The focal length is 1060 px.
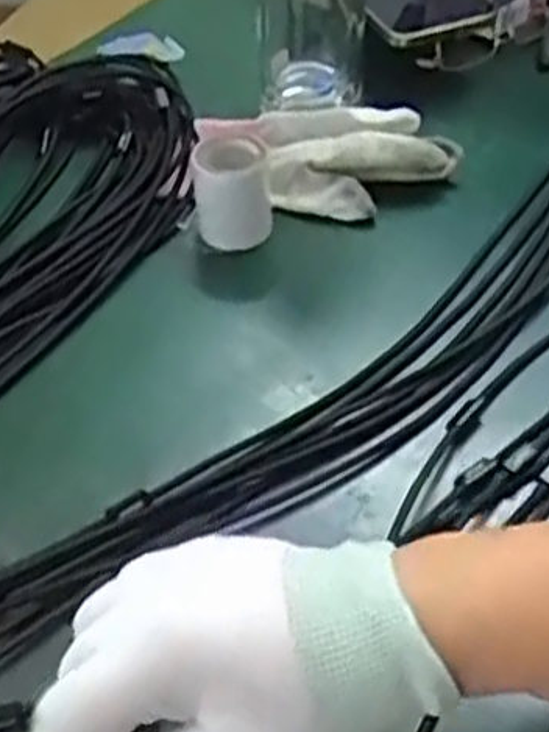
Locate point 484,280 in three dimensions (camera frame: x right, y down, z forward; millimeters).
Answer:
(113, -46, 571)

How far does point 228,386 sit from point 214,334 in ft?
0.094

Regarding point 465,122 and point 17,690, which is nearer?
point 17,690

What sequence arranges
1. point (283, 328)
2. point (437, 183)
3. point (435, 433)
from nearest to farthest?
point (435, 433) < point (283, 328) < point (437, 183)

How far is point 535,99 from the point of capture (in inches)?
25.81

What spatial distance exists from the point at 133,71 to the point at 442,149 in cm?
20.4

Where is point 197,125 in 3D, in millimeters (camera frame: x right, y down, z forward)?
(-47, -146, 631)

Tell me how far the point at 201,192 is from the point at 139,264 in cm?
5.4

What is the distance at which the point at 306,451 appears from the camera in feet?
1.545

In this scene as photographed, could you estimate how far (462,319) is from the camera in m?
0.558

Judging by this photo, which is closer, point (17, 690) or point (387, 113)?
point (17, 690)

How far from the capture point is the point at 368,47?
25.38 inches

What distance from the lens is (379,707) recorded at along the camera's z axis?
313 mm

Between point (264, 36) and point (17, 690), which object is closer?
point (17, 690)

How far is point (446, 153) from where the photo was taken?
600 mm

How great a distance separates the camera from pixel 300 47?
0.650 metres

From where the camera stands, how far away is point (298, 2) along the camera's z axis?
631mm

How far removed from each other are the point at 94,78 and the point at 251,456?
11.59 inches

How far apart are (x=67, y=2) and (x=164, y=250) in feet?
4.799

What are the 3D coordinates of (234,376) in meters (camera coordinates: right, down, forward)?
(-0.020, 0.005, 0.523)

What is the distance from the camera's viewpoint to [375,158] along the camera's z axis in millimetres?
596

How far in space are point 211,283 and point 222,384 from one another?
0.062 meters

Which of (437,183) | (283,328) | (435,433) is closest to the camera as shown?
(435,433)
